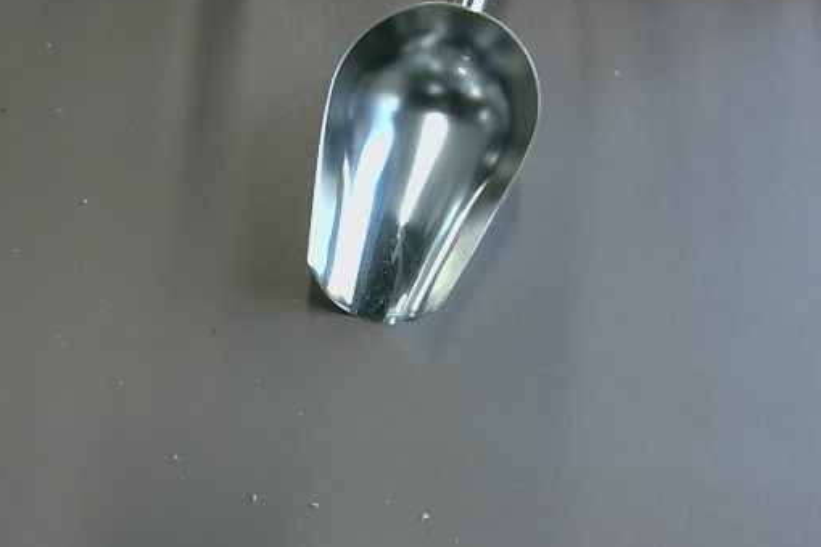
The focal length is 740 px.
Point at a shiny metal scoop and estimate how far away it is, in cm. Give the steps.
Location: (432, 97)
Endpoints: (335, 303), (481, 13)
Size in the image = √((481 − 335)² + (303 − 13)²) = 325 px
True size ≈ 14.8 cm
Distance from the camera = focal length × true size / size in the image = 740 × 14.8 / 325 = 33.7 cm
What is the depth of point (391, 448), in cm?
35.4
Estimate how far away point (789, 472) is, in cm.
34.3
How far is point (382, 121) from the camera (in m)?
0.357
